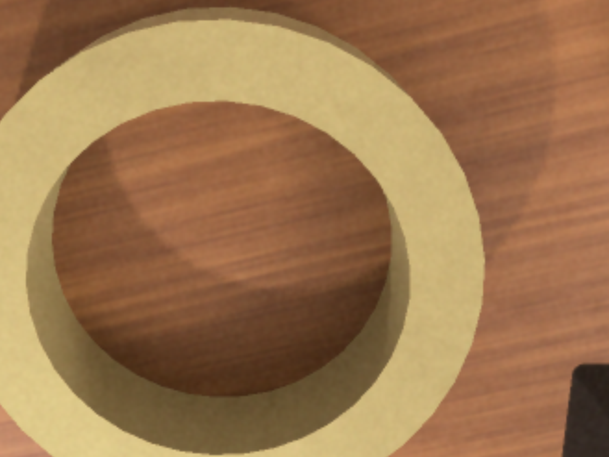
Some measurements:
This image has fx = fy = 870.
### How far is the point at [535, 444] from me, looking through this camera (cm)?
21.6 cm

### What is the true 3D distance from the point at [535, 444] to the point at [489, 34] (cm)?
10.0 cm

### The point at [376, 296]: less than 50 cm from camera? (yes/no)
yes

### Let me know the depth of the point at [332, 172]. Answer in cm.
19.0 cm

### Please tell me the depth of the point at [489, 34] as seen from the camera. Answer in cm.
18.2 cm

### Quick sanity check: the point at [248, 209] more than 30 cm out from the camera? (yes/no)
no

